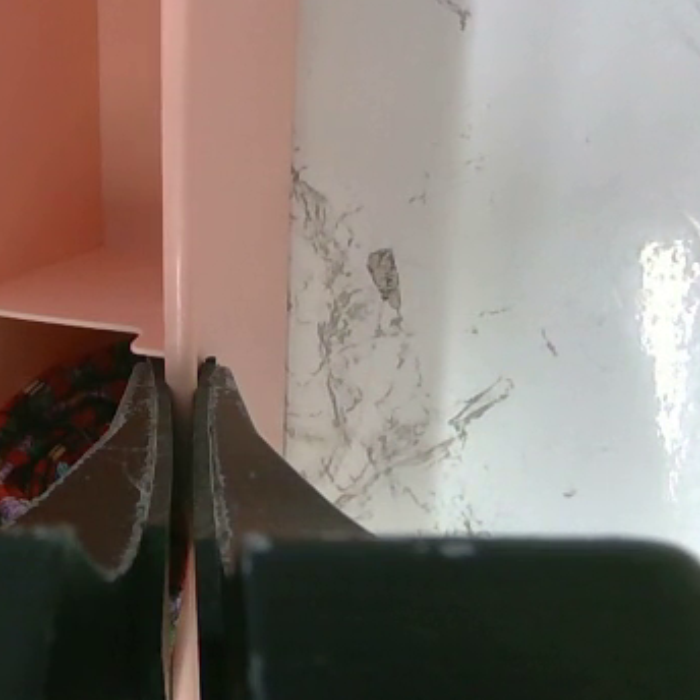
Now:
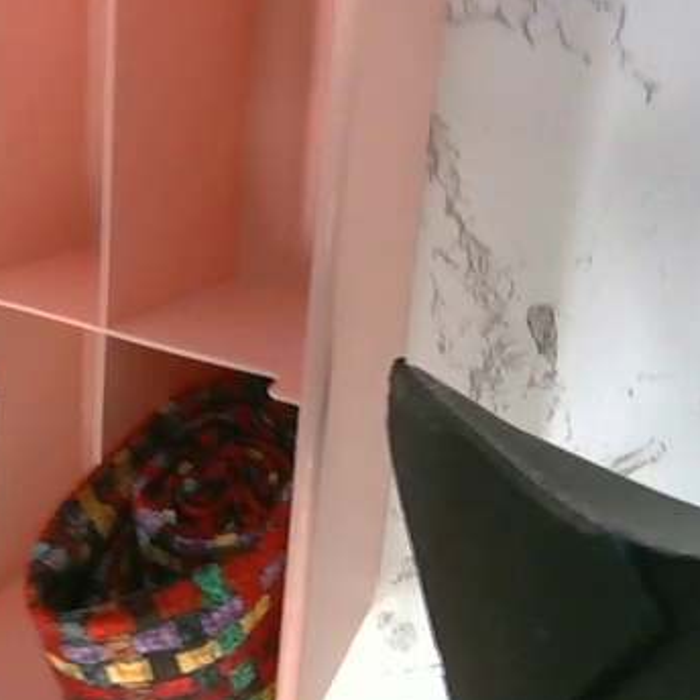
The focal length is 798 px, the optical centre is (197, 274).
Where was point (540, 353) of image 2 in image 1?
[384, 299]
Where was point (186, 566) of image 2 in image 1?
moved
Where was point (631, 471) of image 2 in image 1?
[480, 412]
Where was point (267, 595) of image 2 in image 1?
hidden
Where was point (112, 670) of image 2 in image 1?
out of view
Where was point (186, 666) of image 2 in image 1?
hidden
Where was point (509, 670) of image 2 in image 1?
on the gripper
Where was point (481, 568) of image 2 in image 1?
on the gripper
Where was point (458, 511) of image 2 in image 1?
on the gripper
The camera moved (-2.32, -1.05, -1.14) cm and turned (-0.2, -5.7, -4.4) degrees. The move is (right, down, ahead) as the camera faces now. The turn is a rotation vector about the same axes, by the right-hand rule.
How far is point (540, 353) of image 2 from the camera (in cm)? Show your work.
In image 1: (384, 299)
Lens distortion: small
Corrected for the turn = (384, 299) rotated by (0.2, 5.7, 4.4) degrees = (467, 315)
Shift in x = 467 - 540 = -73 px
Pixels from centre = 467 - 197 = 270 px
Depth = (focal length * move right - pixels from centre * move ahead) / shift = (798 * (-2.32) - 270 * (-1.14)) / (-73) = (-1851.36 - (-307.8)) / (-73) = -1543.56 / (-73) = 21.1 cm
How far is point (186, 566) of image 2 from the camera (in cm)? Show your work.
In image 1: it moved, so can't triangulate
Depth by eye: about 17.0 cm
